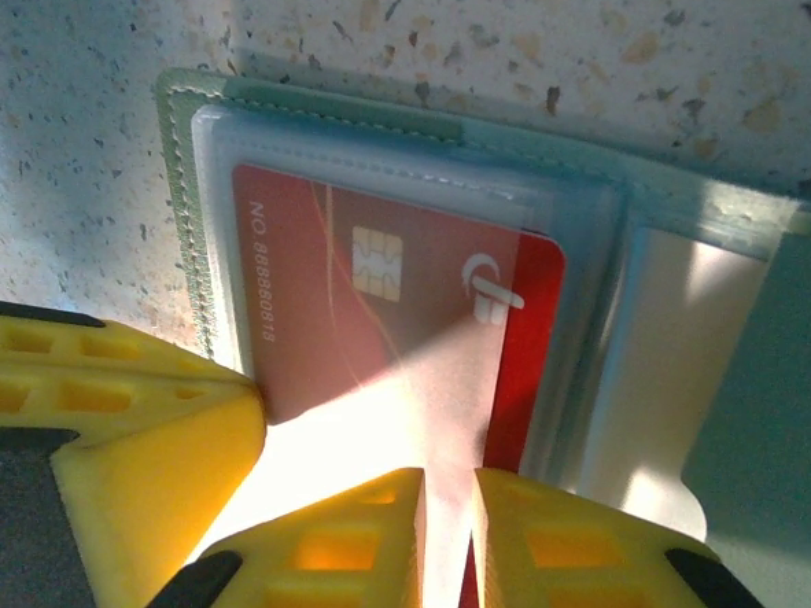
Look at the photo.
**In terms of the image's left and right, which way does the pale grey-green bifold card holder located at (808, 415) go to reach the red plastic credit card located at (384, 304)?
a: right b: left**
b

**When the red plastic credit card located at (384, 304) is moved to the pale grey-green bifold card holder located at (808, 415), is the motion up or down in the image?
a: down b: up**
a

